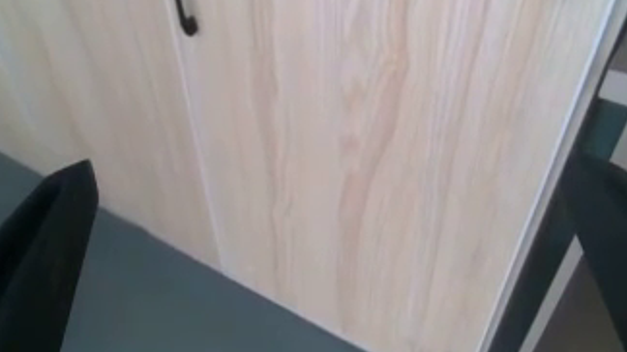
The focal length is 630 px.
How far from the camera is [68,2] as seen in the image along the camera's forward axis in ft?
2.480

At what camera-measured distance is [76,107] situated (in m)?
0.909

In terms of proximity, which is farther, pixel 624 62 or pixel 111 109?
pixel 111 109

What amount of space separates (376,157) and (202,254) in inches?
17.58

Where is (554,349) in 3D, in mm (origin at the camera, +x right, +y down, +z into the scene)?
(345, 250, 925)

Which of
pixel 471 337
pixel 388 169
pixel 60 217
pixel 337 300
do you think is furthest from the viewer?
pixel 337 300

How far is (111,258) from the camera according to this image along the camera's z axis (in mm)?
1112

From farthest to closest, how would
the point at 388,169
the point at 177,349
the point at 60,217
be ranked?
1. the point at 177,349
2. the point at 388,169
3. the point at 60,217

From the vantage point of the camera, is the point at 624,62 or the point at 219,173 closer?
the point at 624,62

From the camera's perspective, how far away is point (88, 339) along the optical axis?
1.021 metres

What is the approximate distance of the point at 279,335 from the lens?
102.3 centimetres

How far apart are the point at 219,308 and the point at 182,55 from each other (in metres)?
0.495

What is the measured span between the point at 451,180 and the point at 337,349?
0.466 meters

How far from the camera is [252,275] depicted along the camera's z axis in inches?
38.44

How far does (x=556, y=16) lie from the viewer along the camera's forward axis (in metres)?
0.488

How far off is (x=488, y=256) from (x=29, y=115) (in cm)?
73.9

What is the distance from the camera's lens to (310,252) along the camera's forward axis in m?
0.852

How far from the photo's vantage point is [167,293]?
3.505 feet

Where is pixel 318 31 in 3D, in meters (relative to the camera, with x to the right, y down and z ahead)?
(0.004, -0.134, 0.599)

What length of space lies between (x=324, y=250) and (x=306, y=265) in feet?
0.177

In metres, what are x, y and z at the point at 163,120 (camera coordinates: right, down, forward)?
(-0.196, -0.071, 0.819)

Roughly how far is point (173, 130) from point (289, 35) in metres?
0.269

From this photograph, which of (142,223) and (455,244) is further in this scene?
(142,223)
